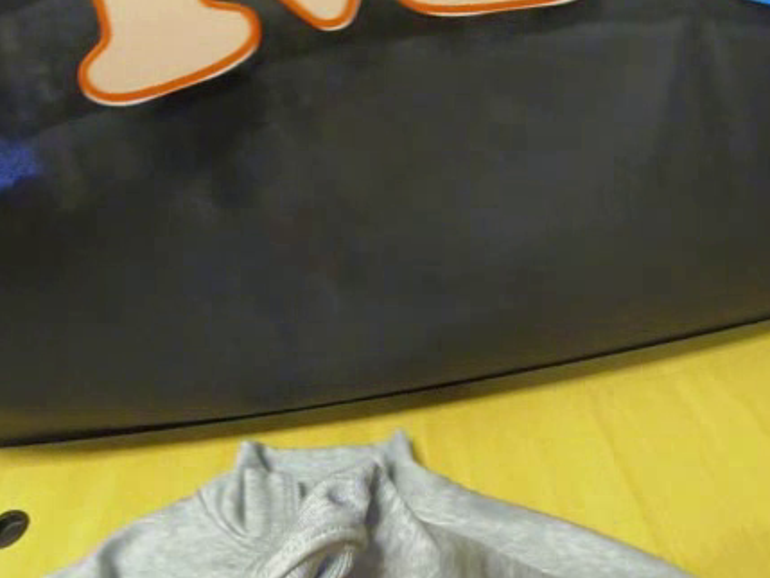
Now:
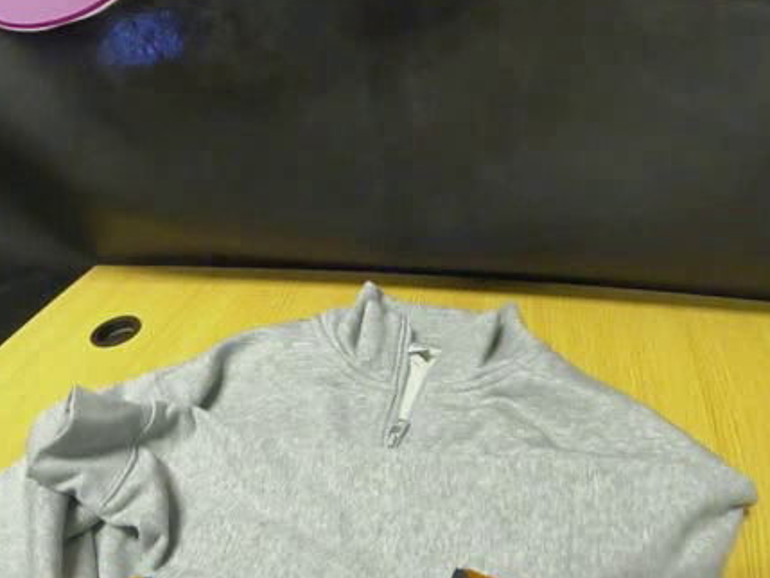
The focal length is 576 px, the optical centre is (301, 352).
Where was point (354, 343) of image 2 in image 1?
[241, 518]
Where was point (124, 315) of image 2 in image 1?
[11, 508]
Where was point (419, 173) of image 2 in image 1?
[264, 310]
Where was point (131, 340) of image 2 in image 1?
[23, 536]
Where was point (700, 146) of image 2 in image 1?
[567, 208]
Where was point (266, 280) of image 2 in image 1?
[142, 441]
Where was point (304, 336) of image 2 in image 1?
[187, 520]
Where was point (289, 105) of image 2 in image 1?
[108, 264]
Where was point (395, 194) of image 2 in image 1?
[246, 336]
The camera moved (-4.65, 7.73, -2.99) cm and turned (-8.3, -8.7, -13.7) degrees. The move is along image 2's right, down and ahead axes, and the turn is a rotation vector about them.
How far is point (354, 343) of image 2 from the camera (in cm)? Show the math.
In image 1: (241, 518)
Lens distortion: too large to triangulate
Depth by eye ≈ 47.4 cm
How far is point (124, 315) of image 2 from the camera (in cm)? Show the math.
In image 1: (11, 508)
Lens distortion: too large to triangulate
Depth by eye ≈ 60.4 cm
